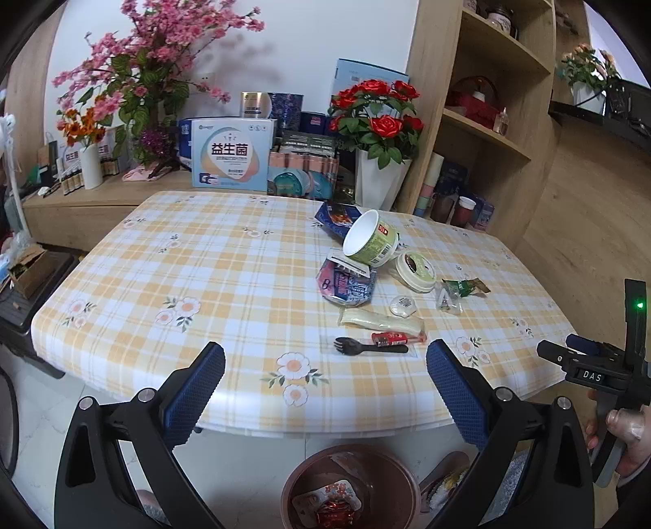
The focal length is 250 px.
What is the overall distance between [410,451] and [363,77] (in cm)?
127.7

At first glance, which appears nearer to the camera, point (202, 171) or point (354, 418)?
point (354, 418)

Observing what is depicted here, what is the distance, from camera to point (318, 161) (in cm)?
64.6

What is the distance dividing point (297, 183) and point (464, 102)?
713 millimetres

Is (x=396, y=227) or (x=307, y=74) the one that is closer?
(x=396, y=227)

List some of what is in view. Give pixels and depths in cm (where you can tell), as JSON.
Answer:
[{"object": "black spork", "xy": [366, 348], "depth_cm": 31.5}, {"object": "blue foil wrapper", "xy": [346, 285], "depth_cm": 38.4}, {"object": "brown bin", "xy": [350, 488]}, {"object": "checked table", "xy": [204, 285], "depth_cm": 35.6}, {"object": "tipped green cup", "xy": [370, 240], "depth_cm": 36.0}]

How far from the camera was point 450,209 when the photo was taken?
2.607ft

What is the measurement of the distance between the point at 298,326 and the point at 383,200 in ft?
1.795

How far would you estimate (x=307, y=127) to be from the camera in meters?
0.800

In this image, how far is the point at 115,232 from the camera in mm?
422

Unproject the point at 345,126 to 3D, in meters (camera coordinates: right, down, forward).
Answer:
(0.057, -0.383, 0.586)

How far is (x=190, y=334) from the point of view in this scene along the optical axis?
0.926 ft

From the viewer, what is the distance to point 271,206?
0.618 metres

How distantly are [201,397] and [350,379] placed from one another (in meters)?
0.225

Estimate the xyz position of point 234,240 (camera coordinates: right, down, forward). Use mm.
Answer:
(-174, -58, 467)

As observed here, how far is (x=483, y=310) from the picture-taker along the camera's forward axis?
0.421m

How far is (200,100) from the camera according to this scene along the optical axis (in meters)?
0.783

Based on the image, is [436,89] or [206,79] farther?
[206,79]
